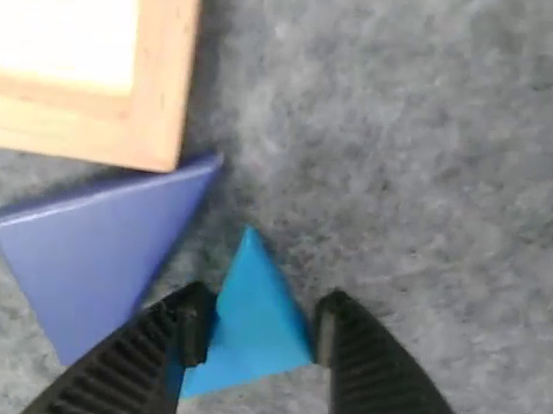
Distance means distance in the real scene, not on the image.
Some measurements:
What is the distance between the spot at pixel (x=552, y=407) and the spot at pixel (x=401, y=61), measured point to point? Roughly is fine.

around 92 mm

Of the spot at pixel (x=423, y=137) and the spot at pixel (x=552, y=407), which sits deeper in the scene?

the spot at pixel (x=552, y=407)

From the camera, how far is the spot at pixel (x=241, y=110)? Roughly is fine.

around 95 mm

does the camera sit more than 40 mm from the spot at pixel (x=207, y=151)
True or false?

true

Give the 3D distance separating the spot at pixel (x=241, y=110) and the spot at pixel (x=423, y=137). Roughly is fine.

around 33 mm

